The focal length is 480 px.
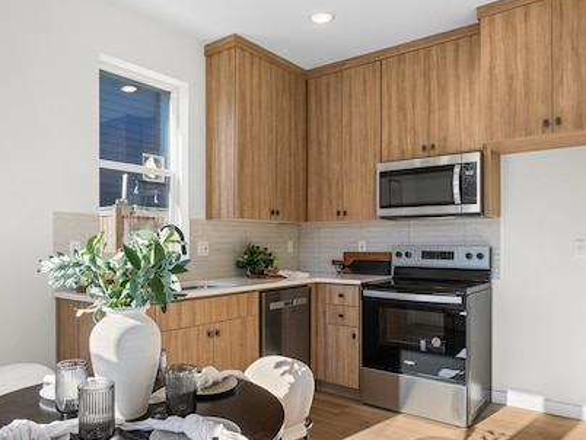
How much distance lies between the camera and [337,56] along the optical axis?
4117 millimetres

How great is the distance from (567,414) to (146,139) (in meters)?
3.53

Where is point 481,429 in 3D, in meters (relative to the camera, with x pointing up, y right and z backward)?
(-1.35, 1.21, -3.09)

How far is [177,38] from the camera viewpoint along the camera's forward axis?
140 inches

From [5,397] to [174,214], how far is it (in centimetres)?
228

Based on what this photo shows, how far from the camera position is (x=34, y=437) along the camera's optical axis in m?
1.04

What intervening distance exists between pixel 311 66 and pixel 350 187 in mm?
1163

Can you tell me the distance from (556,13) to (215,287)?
2720 millimetres

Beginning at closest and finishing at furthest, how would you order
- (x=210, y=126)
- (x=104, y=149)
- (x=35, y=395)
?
1. (x=35, y=395)
2. (x=104, y=149)
3. (x=210, y=126)

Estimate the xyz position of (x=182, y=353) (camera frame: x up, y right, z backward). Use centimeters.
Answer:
(-78, -65, -272)

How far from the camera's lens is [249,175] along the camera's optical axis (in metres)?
3.77

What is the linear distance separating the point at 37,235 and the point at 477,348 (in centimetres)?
291

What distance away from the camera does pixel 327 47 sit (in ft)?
12.9

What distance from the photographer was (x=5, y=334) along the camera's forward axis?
2.43m

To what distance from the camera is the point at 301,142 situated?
4.36 metres

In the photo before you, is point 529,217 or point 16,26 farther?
point 529,217

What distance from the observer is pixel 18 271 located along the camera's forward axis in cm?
250

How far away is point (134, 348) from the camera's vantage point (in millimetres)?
1225

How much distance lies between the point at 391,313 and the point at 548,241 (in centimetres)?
120

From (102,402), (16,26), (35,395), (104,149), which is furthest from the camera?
(104,149)

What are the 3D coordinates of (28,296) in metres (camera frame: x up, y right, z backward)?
(-0.42, -1.46, -2.54)

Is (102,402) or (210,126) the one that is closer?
(102,402)
